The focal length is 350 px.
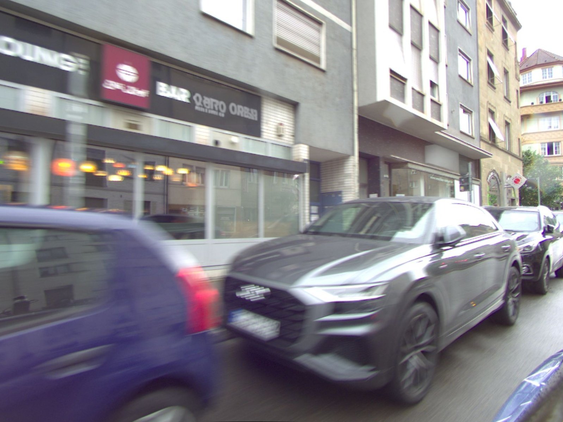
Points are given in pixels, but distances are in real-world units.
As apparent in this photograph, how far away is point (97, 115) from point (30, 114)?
1238mm

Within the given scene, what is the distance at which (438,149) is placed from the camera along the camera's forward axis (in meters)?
16.0

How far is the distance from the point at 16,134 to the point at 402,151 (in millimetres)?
12411

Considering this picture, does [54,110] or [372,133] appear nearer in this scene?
[54,110]

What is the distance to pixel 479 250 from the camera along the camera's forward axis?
4108 mm

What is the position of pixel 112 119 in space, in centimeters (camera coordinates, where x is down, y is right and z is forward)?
(-159, -305, 607)

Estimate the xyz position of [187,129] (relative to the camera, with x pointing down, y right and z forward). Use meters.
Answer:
(-1.66, -1.99, 7.22)

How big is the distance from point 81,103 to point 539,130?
5744cm

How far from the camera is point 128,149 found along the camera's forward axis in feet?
20.0

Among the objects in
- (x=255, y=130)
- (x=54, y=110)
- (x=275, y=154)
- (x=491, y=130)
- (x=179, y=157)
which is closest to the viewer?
(x=54, y=110)

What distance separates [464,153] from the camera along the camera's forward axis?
18665 millimetres

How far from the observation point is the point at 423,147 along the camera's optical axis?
15.2 m

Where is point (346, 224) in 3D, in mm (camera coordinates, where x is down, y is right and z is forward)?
(200, 962, 5348)

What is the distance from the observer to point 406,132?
46.6ft

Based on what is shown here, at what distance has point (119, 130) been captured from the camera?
5707 millimetres

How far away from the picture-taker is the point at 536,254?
6830 mm

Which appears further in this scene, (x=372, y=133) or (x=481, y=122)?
(x=481, y=122)

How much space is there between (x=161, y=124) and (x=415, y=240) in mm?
5334

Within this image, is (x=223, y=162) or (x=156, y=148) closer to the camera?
(x=156, y=148)

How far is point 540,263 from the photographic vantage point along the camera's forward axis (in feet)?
22.0

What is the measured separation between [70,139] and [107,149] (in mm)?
936

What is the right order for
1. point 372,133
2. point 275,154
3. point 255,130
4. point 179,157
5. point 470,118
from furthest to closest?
point 470,118 > point 372,133 > point 275,154 > point 255,130 > point 179,157

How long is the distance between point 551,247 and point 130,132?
7976 millimetres
